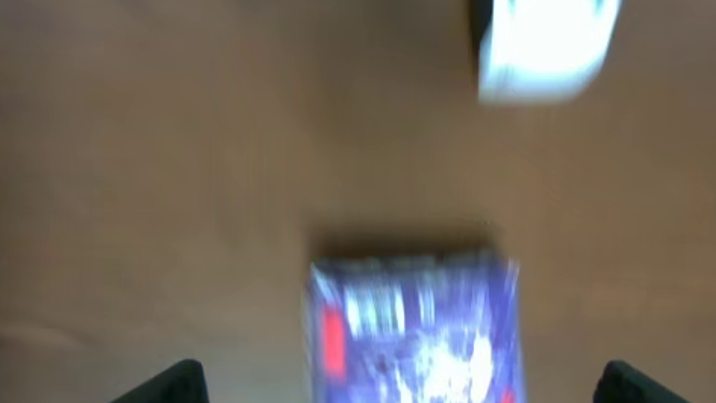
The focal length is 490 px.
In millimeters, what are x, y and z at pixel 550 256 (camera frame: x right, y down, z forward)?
(145, 42, 358)

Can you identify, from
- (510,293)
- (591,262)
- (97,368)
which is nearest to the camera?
(510,293)

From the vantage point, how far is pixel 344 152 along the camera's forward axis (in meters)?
0.354

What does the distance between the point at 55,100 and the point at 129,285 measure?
0.434 feet

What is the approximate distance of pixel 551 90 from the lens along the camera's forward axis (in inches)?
14.67

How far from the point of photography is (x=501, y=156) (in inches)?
14.30

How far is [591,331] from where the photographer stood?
1.161ft

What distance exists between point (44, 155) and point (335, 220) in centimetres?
19.4

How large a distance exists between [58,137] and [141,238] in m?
0.086

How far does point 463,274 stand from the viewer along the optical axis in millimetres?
300

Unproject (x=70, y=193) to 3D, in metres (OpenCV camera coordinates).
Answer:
(-0.188, -0.005, 0.337)

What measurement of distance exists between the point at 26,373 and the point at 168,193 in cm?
14.2

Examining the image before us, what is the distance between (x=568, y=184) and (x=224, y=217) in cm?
25.3

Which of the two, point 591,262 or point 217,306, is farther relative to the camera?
point 591,262

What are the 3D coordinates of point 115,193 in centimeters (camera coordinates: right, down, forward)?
(-16.0, -0.5, 33.9)

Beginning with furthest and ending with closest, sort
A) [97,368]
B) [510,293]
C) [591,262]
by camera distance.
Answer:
[591,262]
[97,368]
[510,293]

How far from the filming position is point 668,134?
37.7 cm

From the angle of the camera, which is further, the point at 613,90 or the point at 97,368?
the point at 613,90

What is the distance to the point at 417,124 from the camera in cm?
36.1

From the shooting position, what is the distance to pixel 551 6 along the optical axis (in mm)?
311

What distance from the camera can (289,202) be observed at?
1.140ft

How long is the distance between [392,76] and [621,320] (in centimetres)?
25.3

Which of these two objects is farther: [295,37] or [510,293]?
[295,37]
